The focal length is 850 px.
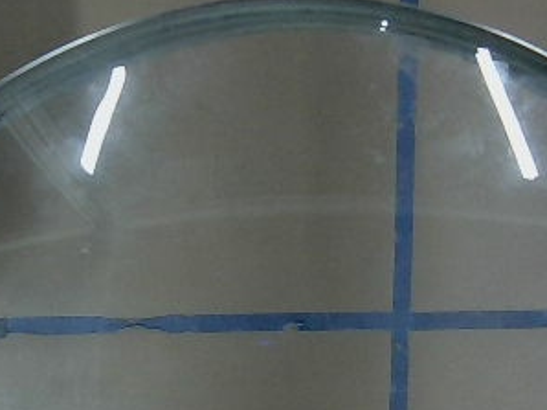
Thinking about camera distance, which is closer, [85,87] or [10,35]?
[85,87]

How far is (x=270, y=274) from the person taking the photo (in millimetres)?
451

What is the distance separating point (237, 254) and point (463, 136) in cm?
12.9

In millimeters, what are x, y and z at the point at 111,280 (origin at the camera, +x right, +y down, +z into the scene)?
(-84, 39, 436)

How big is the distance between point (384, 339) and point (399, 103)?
0.412ft

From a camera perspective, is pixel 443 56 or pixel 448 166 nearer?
pixel 443 56

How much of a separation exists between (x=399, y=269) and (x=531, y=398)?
10.5 centimetres

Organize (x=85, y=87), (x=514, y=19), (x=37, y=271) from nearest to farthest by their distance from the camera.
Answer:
(x=85, y=87), (x=37, y=271), (x=514, y=19)

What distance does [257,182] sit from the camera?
436 millimetres

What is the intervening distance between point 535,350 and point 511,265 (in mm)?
50

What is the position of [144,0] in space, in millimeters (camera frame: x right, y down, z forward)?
(-65, -102, 432)

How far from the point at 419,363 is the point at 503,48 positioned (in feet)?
0.980

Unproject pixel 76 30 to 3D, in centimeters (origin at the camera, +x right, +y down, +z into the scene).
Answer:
(-9.9, -8.7, 43.0)

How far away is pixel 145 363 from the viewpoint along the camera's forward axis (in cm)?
44.7

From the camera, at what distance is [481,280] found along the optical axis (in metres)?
0.463

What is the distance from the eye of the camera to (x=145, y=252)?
438 mm

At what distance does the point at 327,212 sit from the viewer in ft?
1.474

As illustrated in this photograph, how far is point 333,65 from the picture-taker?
430 millimetres

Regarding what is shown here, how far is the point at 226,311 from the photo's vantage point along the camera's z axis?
0.450 m

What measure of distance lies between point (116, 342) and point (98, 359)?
0.043ft

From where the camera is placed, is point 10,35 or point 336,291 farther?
point 336,291

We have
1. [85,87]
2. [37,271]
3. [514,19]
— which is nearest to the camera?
[85,87]

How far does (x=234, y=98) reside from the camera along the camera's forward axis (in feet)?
1.401
